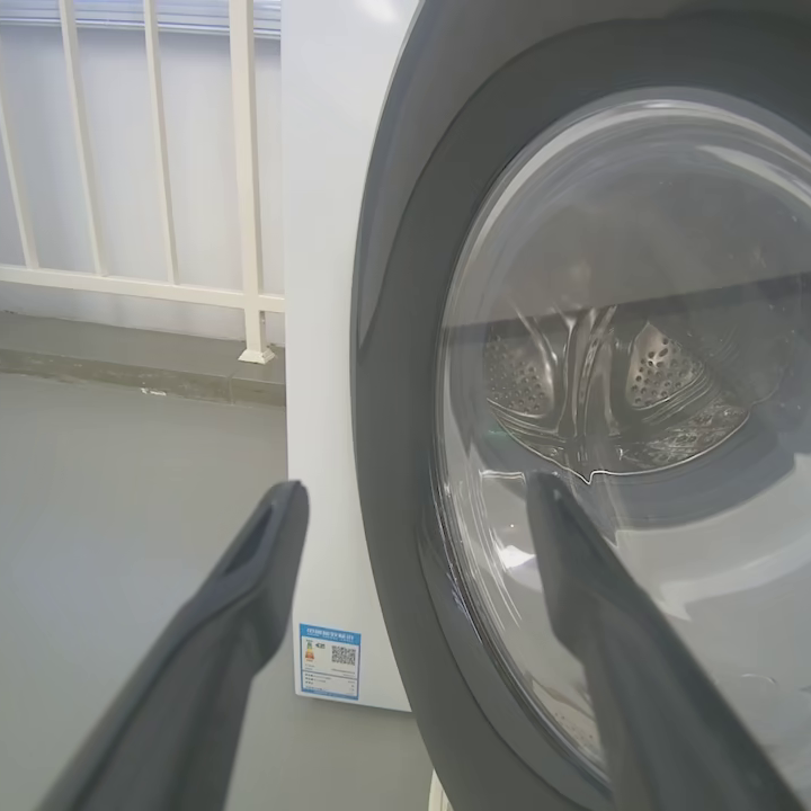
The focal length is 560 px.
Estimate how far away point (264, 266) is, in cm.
116.7
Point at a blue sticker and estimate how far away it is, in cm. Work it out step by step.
Position in the image: (330, 657)
Opposite edges: (299, 660), (359, 664)
Size in the image = √((359 − 299)² + (664 − 660)²) = 60 px
Physical size ≈ 6.3 cm
Depth = focal length × physical size / size in the image = 560 × 6.3 / 60 = 58.8 cm
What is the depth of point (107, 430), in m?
1.113
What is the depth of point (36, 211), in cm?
119.9
